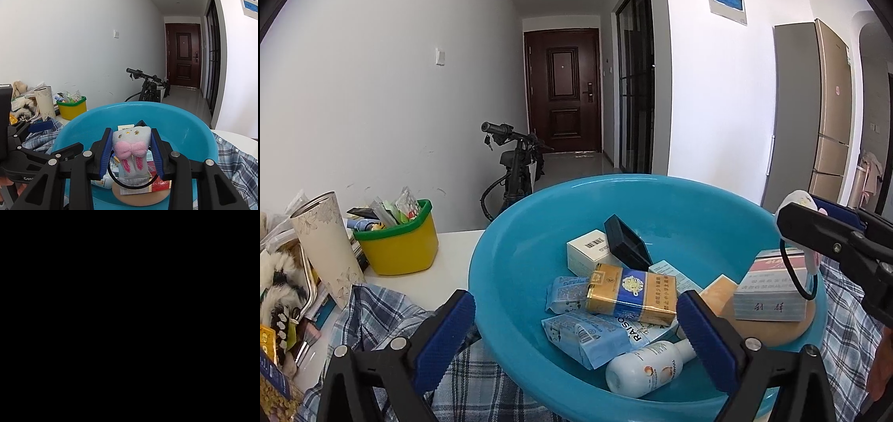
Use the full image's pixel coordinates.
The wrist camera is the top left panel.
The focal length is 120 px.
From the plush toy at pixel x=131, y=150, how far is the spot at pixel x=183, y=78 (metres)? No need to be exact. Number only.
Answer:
4.1
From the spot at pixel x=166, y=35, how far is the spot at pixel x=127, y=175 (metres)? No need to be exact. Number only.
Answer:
4.3
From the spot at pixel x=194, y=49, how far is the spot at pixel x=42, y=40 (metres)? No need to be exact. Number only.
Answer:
4.0
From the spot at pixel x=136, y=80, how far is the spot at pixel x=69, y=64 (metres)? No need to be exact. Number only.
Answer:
1.2
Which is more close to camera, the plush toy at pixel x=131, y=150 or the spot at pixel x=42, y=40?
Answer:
plush toy at pixel x=131, y=150
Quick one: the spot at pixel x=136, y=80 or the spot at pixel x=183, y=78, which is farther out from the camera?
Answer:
spot at pixel x=183, y=78
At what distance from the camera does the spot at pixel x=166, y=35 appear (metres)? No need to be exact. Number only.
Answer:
3.4
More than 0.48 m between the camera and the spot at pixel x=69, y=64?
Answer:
Yep.
